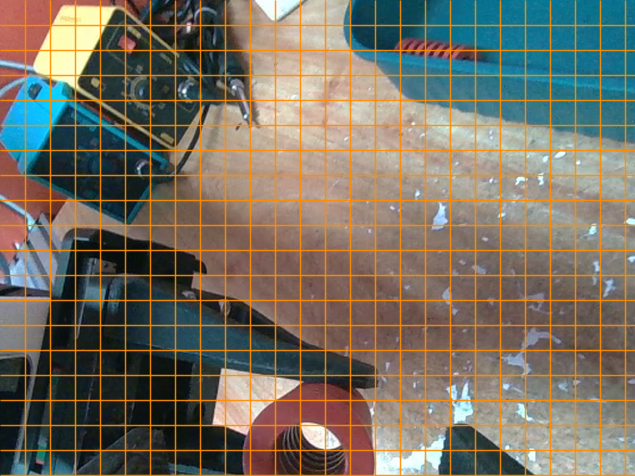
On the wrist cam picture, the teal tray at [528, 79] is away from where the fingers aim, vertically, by 2.2 inches up.
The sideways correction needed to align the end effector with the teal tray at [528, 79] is 4.0 inches right.
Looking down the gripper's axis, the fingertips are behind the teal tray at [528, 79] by 6.7 inches.
